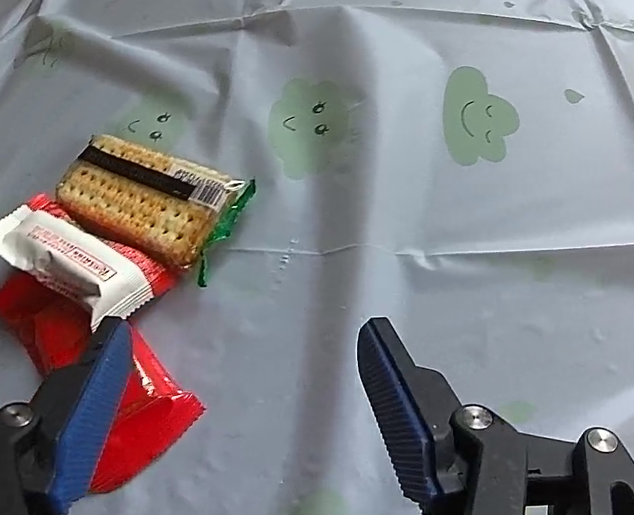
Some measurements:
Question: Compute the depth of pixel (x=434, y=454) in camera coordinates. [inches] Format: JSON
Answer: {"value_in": 2.7}

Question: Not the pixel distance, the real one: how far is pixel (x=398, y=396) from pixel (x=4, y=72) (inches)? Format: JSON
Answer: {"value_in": 15.1}

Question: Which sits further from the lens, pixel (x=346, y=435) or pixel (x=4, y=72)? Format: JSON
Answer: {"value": "pixel (x=4, y=72)"}

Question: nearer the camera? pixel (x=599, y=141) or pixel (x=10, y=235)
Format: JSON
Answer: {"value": "pixel (x=10, y=235)"}

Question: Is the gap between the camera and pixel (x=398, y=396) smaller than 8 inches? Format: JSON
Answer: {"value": true}

